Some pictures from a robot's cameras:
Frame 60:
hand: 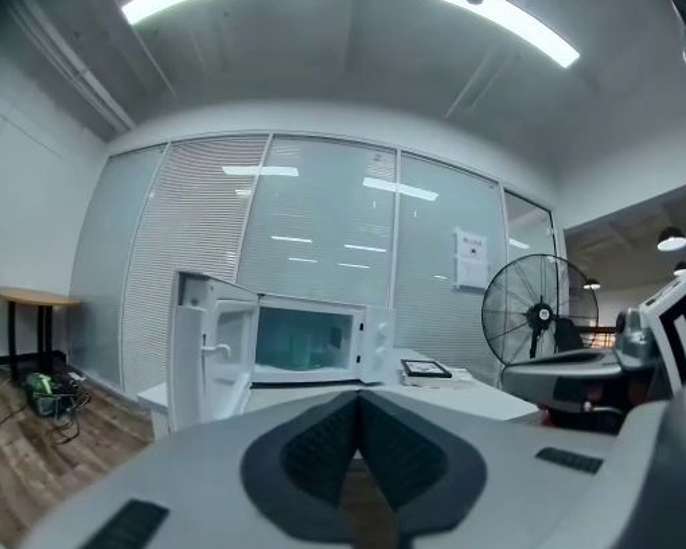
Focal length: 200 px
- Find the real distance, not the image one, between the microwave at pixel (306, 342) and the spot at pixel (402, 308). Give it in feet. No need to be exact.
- 3 feet
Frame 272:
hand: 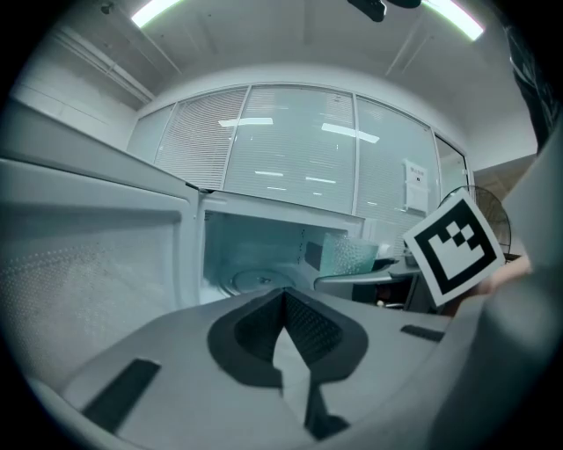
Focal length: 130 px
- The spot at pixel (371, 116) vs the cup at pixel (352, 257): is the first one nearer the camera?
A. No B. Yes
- A
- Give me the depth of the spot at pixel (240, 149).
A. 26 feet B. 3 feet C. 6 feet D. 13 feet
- B
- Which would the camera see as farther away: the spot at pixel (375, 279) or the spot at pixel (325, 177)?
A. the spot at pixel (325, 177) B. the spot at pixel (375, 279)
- A
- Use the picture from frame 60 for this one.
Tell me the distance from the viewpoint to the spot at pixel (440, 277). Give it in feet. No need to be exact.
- 4 feet
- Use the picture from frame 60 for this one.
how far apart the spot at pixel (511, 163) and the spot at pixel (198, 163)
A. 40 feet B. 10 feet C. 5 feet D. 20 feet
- B
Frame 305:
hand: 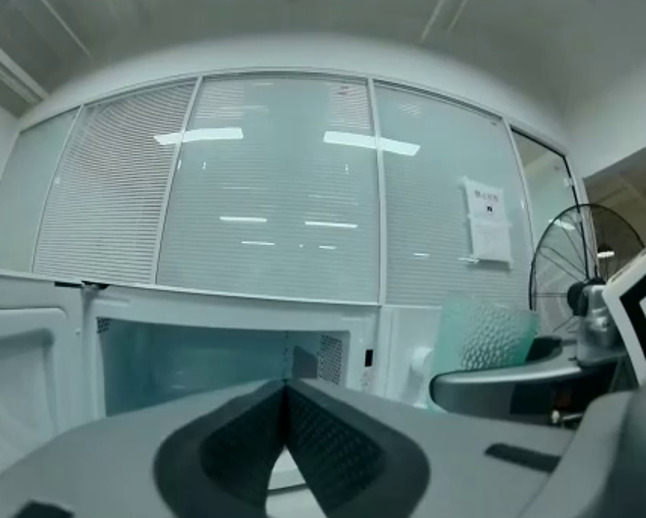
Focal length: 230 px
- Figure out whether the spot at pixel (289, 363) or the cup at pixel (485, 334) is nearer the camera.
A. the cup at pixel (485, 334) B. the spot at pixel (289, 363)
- A
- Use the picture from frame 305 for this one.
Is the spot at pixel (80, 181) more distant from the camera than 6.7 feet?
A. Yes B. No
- B
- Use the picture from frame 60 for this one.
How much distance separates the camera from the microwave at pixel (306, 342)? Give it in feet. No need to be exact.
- 2 feet
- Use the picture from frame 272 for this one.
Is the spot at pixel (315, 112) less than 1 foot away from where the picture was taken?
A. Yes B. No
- B
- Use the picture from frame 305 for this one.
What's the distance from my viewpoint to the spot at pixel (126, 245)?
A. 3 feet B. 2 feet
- A
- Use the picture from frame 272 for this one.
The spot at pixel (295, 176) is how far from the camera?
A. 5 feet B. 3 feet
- B
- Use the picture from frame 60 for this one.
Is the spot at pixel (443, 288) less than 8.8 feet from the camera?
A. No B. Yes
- B
